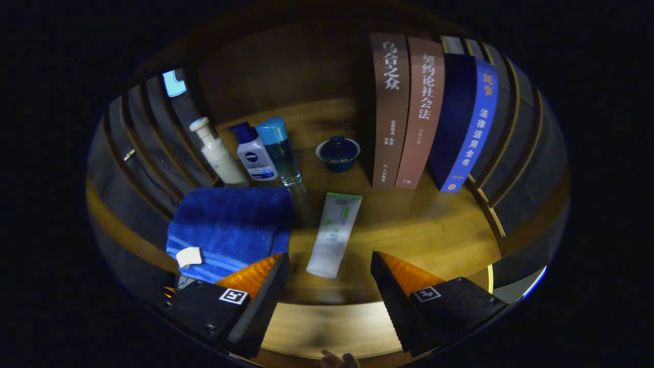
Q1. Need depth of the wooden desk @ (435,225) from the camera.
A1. Depth: 20.9 cm.

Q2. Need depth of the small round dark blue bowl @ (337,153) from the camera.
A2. Depth: 26.7 cm.

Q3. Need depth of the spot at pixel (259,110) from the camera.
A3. Depth: 28.7 cm.

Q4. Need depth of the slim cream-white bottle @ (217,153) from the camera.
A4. Depth: 22.4 cm.

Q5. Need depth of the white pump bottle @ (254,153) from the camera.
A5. Depth: 25.5 cm.

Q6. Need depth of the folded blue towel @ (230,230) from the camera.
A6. Depth: 17.0 cm.

